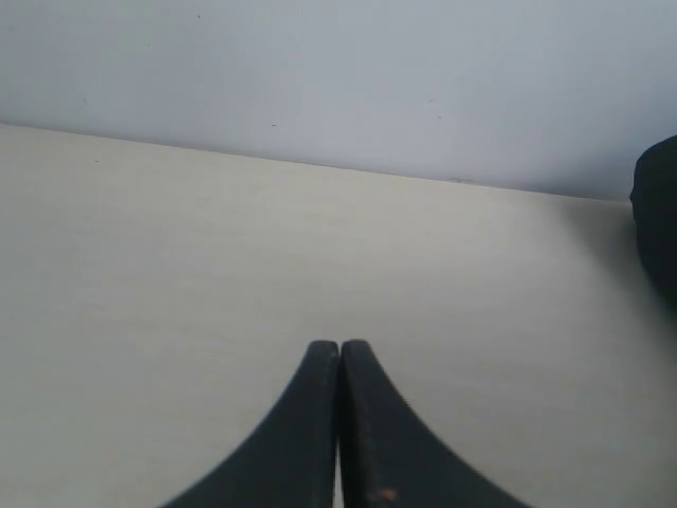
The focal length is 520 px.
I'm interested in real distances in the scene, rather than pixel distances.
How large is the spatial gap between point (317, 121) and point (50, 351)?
15.91 inches

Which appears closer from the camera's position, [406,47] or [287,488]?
[287,488]

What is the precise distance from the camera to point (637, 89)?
59.5cm

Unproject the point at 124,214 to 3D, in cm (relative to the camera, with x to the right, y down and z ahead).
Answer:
(-21.3, -2.0, 52.5)

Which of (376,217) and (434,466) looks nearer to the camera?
(434,466)

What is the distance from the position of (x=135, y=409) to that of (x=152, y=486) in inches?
2.20

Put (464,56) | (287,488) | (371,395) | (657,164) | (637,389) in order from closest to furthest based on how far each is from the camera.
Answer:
(287,488) < (371,395) < (637,389) < (657,164) < (464,56)

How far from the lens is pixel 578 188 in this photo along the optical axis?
677 millimetres

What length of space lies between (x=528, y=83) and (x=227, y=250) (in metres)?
0.39

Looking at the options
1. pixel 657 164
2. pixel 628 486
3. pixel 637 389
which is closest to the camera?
pixel 628 486

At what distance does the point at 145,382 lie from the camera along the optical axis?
0.35 metres

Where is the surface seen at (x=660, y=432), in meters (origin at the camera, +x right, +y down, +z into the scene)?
(0.221, 0.135, 0.359)

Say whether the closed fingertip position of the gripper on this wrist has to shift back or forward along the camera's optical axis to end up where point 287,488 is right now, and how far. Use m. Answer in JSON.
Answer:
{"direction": "back", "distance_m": 0.056}

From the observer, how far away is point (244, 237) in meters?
0.51

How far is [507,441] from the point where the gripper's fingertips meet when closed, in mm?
267

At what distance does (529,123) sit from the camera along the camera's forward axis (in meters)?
0.63

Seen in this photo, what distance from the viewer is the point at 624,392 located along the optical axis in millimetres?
387

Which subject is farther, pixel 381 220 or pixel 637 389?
pixel 381 220

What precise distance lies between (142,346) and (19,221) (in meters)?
0.22

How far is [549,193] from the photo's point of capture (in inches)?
26.92

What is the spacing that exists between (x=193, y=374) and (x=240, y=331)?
51 mm

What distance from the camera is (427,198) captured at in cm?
62.2

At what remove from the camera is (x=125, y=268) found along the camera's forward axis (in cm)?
45.3

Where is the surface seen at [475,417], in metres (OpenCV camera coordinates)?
(0.093, 0.123, 0.354)

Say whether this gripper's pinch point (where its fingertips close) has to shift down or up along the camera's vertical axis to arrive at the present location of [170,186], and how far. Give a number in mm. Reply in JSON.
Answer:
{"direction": "up", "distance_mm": 85}

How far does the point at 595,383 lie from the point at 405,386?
144 millimetres

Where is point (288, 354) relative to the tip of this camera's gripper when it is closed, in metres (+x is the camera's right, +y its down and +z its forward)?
(-0.035, 0.056, 0.265)
